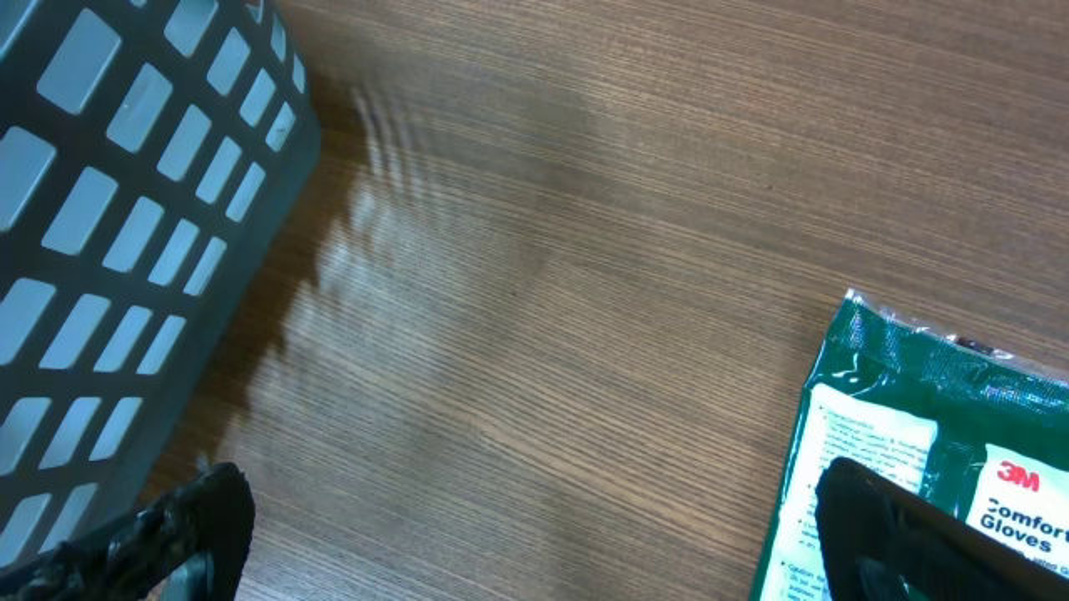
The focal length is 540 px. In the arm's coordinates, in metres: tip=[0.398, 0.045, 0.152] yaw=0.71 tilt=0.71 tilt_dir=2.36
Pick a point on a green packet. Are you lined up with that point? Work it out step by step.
Green packet: pixel (926, 406)
Spot straight below the gripper: (557, 462)
Gap right in the picture ≈ 0.161 m
Gap up in the picture ≈ 0.025 m
Picture right, in the arm's axes = (cos(yaw), sin(yaw)) = (cos(0.71), sin(0.71)) = (0.758, 0.652)
Picture up, in the arm's axes = (-sin(yaw), cos(yaw)) = (-0.652, 0.758)
Move = gap right × picture right + gap up × picture up = 0.161 × (0.758, 0.652) + 0.025 × (-0.652, 0.758) = (0.106, 0.124) m
New position = tip + move = (0.398, 0.045) + (0.106, 0.124) = (0.504, 0.169) m
Distance to move = √(0.106² + 0.124²) = 0.163 m
Lined up (within 0.02 m)? 0.163 ≥ 0.02, so no
